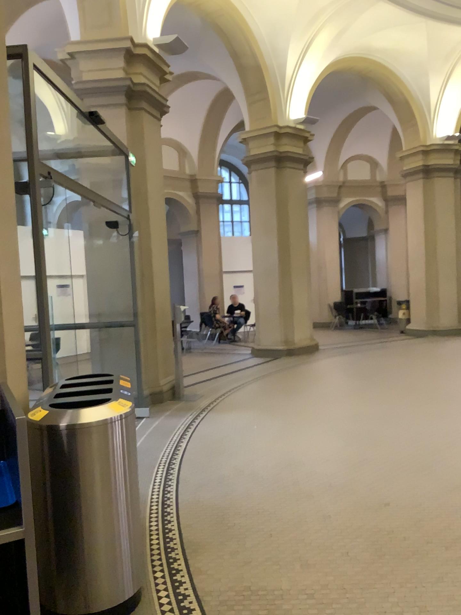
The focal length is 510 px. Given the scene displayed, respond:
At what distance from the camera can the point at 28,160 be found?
3.06 metres

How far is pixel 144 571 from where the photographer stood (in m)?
2.54

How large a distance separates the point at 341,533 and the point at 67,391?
6.05 ft

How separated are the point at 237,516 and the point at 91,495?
138 cm

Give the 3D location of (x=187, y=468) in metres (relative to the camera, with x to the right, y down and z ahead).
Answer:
(-0.37, 1.37, 4.35)

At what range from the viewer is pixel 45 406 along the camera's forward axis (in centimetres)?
265

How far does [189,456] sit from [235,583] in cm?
200

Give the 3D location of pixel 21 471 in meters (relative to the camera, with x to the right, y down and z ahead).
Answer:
(-0.68, 0.53, 1.66)

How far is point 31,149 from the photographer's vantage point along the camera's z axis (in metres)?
3.06

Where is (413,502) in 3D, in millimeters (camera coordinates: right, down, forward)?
(1239, 1340, 3514)

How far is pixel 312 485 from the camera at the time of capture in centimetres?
388

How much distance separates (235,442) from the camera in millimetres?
4949

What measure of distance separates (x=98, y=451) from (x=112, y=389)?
0.77 m

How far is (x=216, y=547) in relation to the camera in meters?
3.03

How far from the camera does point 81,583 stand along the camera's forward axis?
2332mm

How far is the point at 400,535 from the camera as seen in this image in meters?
3.08
